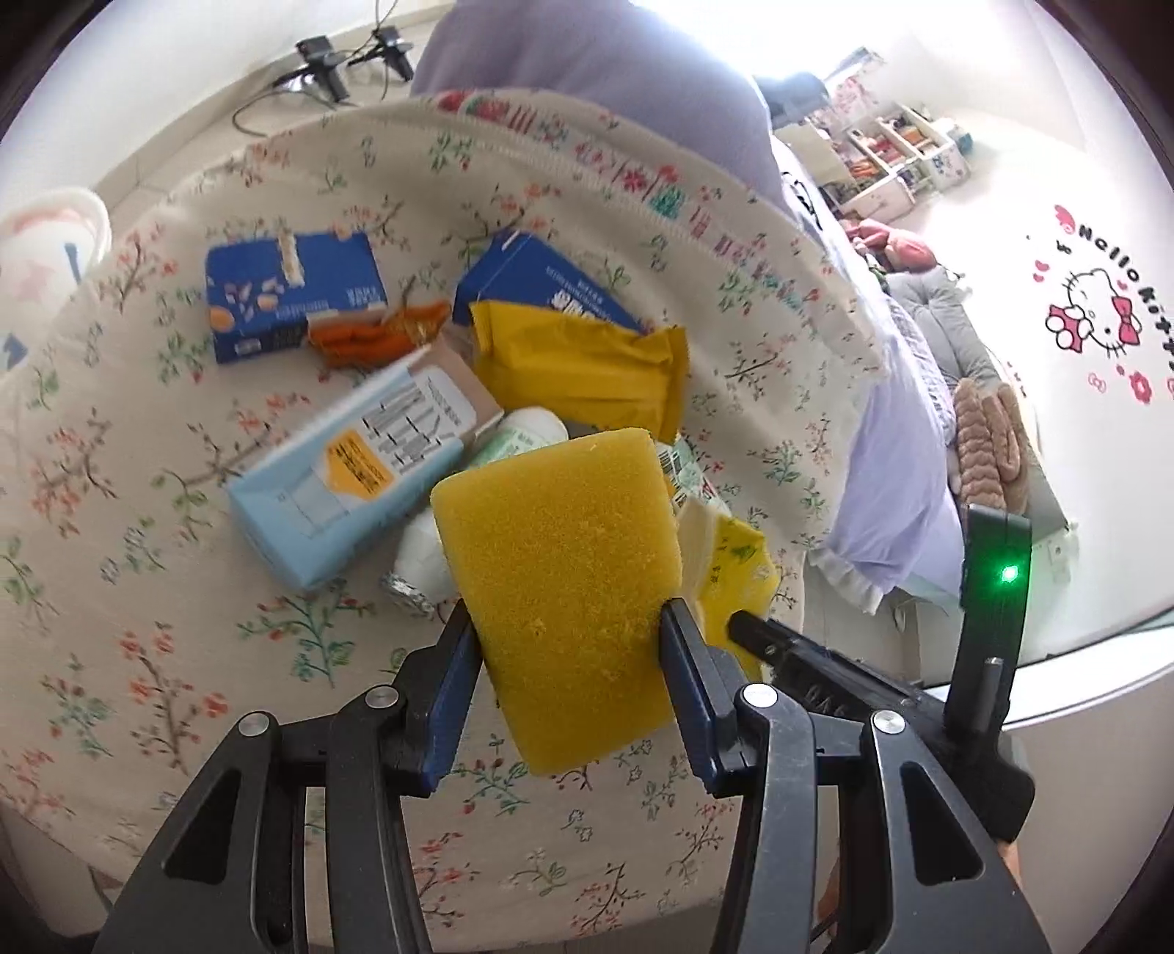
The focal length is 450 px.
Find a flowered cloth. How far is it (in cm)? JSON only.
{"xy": [601, 836], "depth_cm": 20.8}
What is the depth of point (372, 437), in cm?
17.1
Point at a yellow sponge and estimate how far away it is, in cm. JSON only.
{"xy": [560, 541], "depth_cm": 10.4}
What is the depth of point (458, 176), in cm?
21.9
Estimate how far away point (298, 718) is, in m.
0.147
